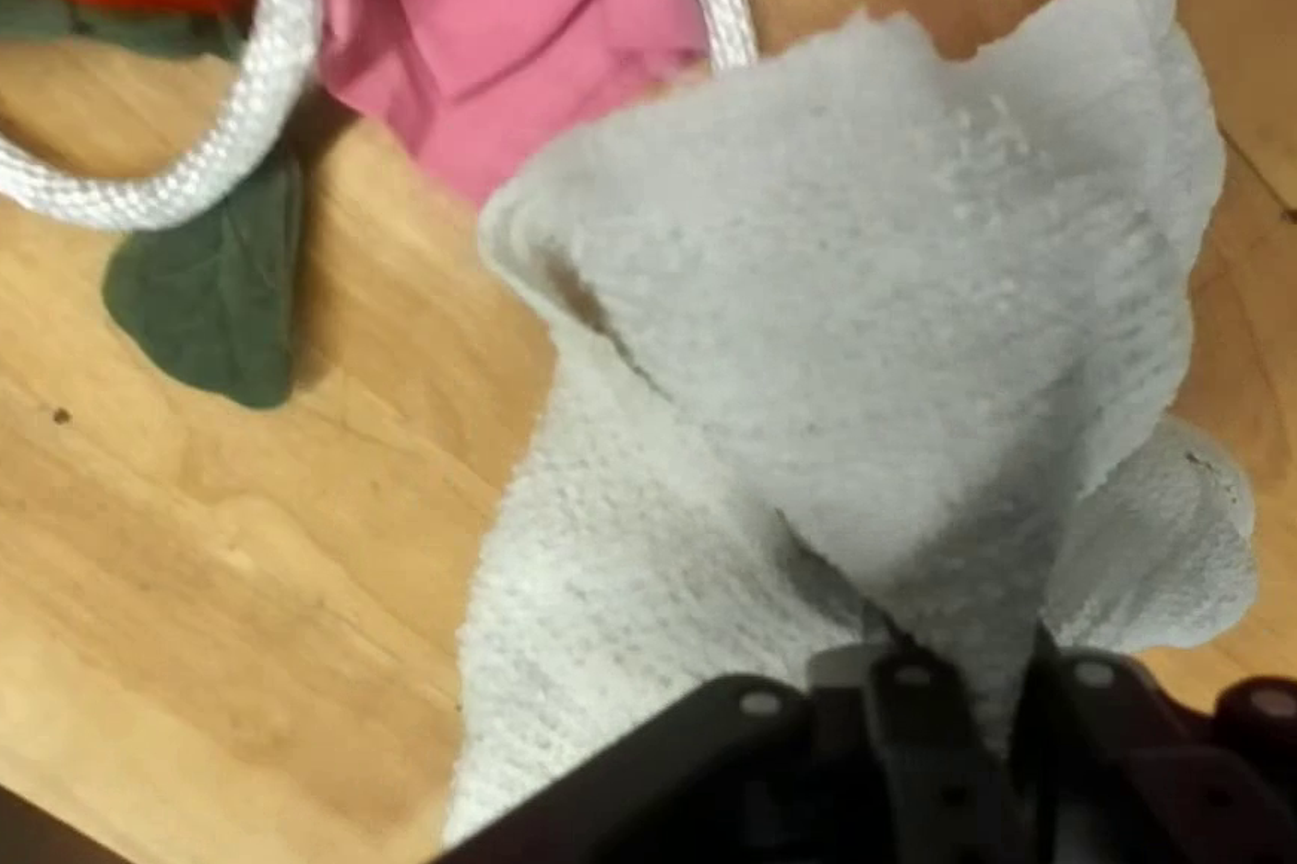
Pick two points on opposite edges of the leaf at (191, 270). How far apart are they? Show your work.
True size ≈ 5.6 cm
Opposite edges: (105, 265), (303, 277)
Apparent size = √((303 - 105)² + (277 - 265)²) = 198 px
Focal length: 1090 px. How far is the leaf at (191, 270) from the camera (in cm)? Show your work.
Depth = focal length · true size / apparent size = 1090 · 5.6 / 198 = 30.8 cm
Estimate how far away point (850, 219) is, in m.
0.144
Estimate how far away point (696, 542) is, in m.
0.153
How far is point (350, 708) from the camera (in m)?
0.391
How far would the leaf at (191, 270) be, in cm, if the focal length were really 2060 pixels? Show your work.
Depth = focal length · true size / apparent size = 2060 · 5.6 / 198 = 58.3 cm
